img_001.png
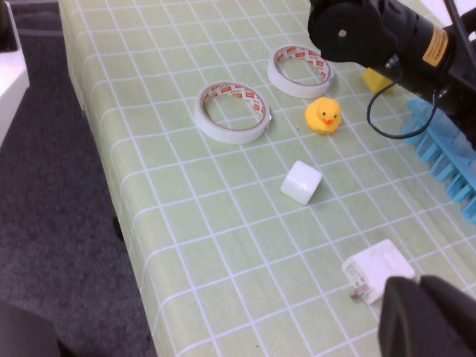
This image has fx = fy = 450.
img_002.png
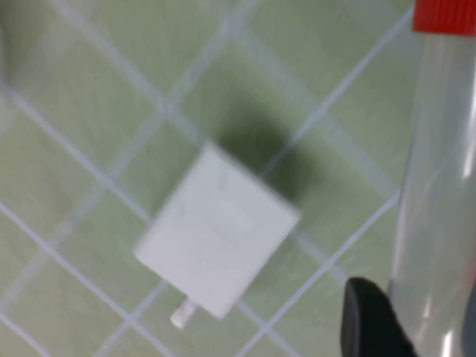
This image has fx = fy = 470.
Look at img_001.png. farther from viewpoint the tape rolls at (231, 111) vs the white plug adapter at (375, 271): The tape rolls
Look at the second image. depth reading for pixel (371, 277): 0.253 m
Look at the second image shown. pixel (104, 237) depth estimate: 0.248 m
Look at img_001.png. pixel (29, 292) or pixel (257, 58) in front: Pixel (257, 58)
